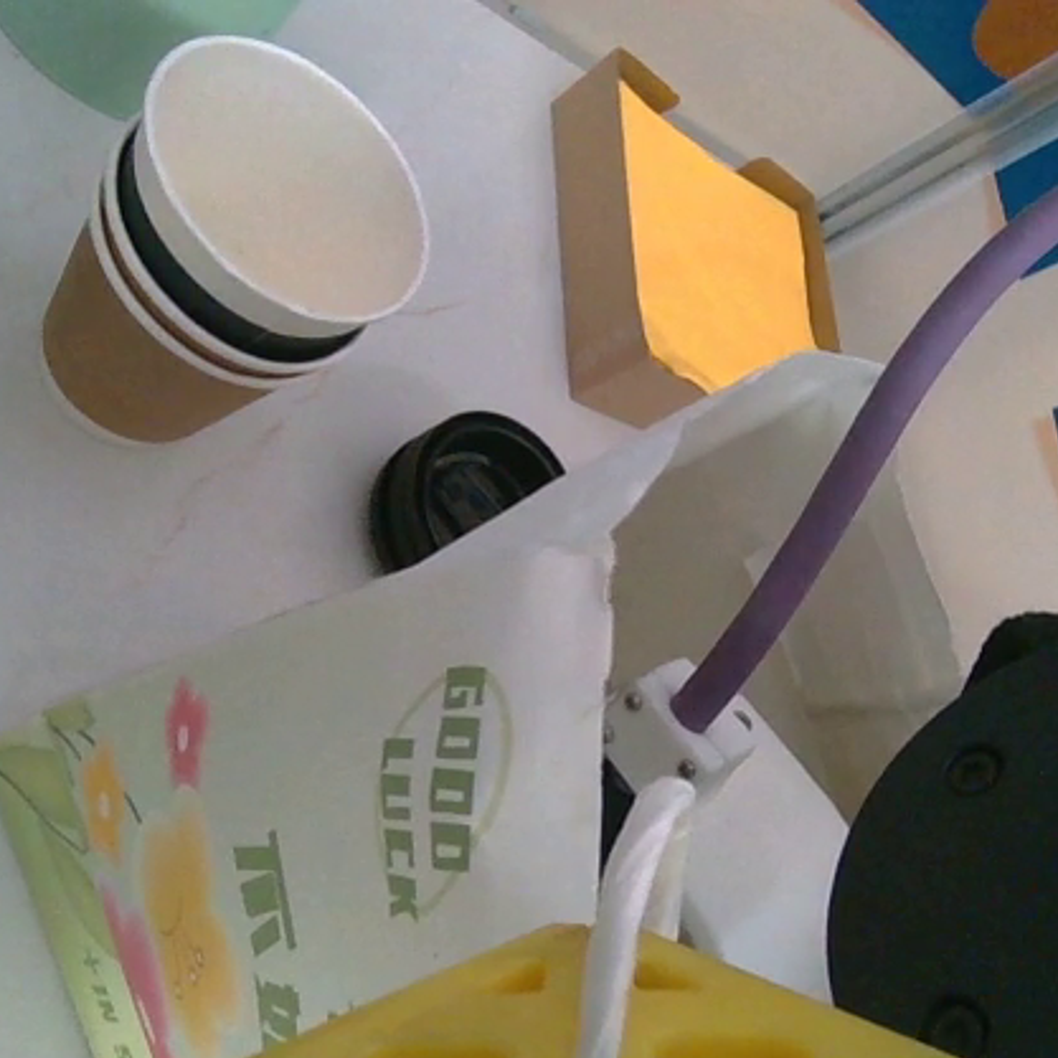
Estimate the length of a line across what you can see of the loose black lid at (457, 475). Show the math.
Actual span ≈ 8.6 cm
Edges: (367, 528), (532, 432)
Span in the image = √((532 - 367)² + (528 - 432)²) = 191 px
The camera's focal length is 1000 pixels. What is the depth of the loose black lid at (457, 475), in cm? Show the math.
Depth = focal length · actual span / span in the image = 1000 · 8.6 / 191 = 45.0 cm
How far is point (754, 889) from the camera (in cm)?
17.2
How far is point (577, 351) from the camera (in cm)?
55.5
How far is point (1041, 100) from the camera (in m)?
0.76
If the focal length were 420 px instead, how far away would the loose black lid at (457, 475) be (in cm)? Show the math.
Depth = focal length · actual span / span in the image = 420 · 8.6 / 191 = 18.9 cm
